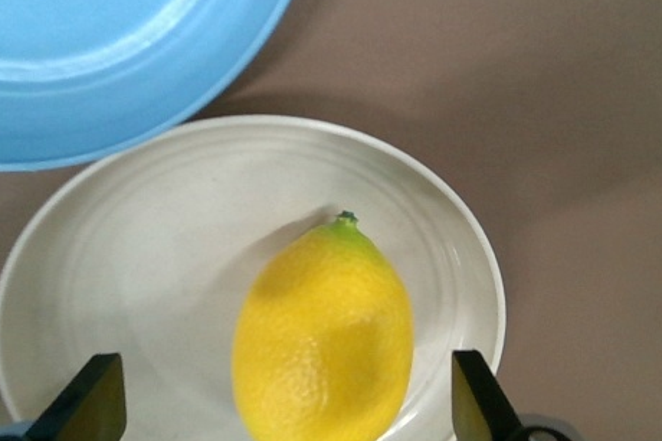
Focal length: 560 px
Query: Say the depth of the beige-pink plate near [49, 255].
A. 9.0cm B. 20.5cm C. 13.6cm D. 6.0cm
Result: B.
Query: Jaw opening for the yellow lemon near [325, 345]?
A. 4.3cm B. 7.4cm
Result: B.
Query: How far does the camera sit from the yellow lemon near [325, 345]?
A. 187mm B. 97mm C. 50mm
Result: A.
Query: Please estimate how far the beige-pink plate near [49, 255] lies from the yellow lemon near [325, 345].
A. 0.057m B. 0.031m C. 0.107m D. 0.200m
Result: C.
